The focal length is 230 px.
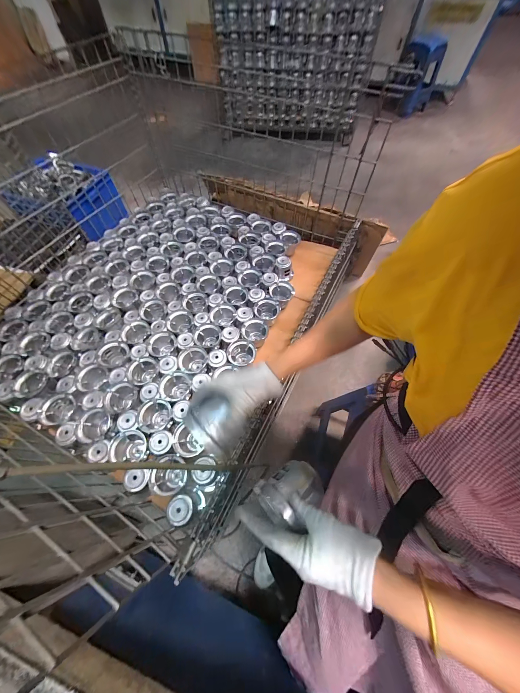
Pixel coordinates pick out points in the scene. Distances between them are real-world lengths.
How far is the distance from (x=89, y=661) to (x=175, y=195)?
1388 millimetres

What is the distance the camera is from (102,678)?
0.939ft

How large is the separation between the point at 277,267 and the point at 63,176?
1306 millimetres

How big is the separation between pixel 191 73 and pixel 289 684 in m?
2.413

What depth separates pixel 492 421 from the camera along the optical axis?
17.1 centimetres

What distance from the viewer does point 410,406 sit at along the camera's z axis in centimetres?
26.4

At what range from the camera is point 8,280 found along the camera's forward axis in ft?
3.072

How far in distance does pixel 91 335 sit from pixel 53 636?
2.283 feet

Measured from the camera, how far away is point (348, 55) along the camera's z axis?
149.1cm

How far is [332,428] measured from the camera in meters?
0.965

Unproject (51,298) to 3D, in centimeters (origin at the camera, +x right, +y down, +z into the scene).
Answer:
(-73.3, -16.9, 82.5)

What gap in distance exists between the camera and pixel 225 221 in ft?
3.335

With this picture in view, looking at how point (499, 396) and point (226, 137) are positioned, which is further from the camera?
point (226, 137)

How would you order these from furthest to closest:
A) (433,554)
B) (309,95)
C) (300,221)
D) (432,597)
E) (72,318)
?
(309,95)
(300,221)
(72,318)
(433,554)
(432,597)

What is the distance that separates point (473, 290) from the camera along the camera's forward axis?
159 millimetres

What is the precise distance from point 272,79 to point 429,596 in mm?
2465

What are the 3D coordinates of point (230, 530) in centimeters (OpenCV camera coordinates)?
(-10.2, 64.0, 81.7)

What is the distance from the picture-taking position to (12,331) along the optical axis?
2.523 feet

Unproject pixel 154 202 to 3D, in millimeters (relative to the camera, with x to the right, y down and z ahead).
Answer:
(-482, -658, 1076)

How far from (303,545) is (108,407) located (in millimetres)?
618

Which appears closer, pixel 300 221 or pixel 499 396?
pixel 499 396

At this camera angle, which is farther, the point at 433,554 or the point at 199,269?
the point at 199,269

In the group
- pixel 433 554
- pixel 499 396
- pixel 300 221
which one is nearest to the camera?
pixel 499 396
